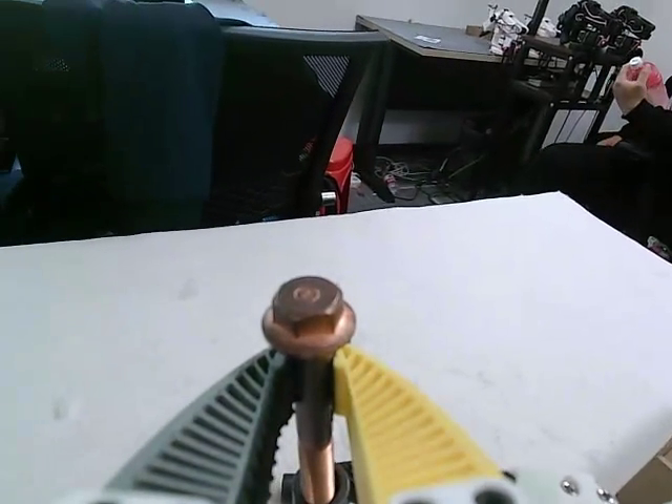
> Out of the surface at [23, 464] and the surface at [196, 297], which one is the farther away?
The surface at [196, 297]
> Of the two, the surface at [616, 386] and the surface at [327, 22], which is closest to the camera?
The surface at [616, 386]
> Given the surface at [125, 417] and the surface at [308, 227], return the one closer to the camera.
The surface at [125, 417]
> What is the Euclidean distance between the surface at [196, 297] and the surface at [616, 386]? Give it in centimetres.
39.3 centimetres
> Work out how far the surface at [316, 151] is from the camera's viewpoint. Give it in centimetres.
92.2 centimetres
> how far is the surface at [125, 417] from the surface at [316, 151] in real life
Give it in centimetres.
67.3 centimetres
